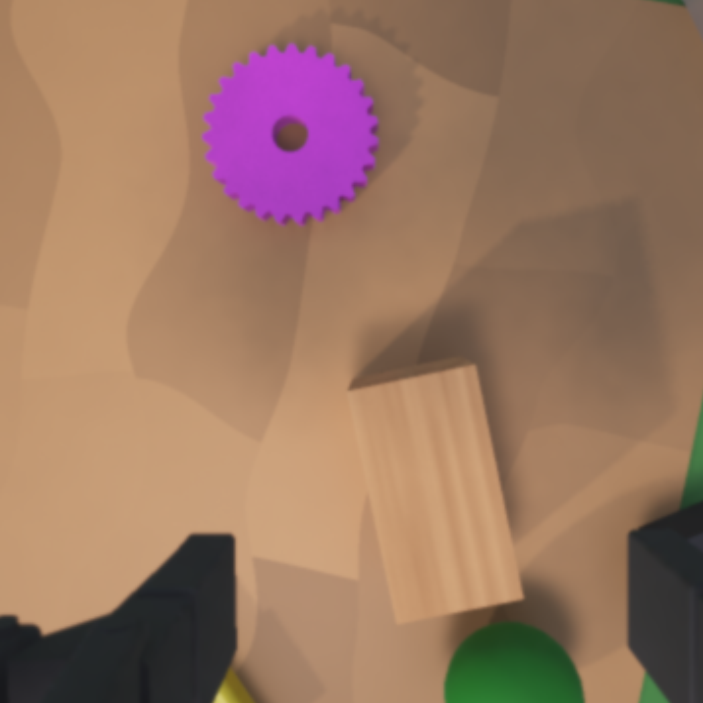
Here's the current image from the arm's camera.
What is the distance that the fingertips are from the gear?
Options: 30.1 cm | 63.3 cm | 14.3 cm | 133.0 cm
14.3 cm
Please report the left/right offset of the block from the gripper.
Right: 0.5 cm
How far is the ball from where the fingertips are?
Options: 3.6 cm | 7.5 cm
7.5 cm
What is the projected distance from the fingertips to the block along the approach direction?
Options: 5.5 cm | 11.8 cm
5.5 cm
